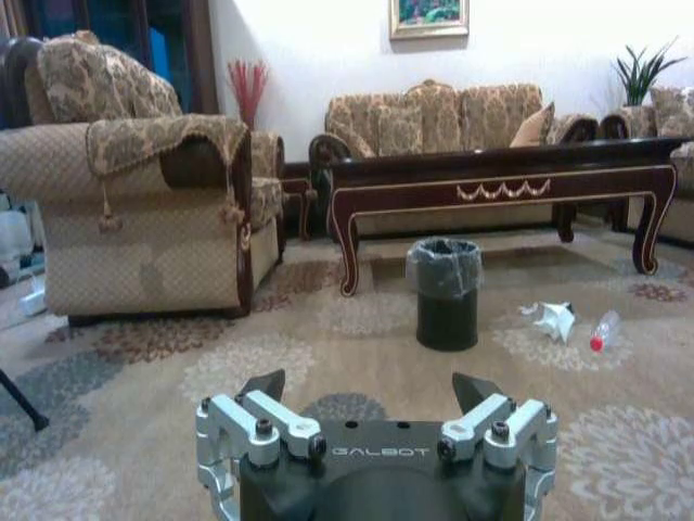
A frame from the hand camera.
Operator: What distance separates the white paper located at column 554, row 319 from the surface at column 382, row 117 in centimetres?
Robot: Just about 228 cm.
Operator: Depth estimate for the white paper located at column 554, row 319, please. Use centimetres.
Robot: I'd say 121 cm.
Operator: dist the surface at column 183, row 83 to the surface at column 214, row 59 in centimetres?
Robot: About 40 cm, straight-line.
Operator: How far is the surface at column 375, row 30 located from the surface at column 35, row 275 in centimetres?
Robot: About 319 cm.
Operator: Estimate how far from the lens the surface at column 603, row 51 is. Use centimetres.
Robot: The camera is 343 cm from the surface at column 603, row 51.
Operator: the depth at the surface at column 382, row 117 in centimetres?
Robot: Estimated at 315 cm.
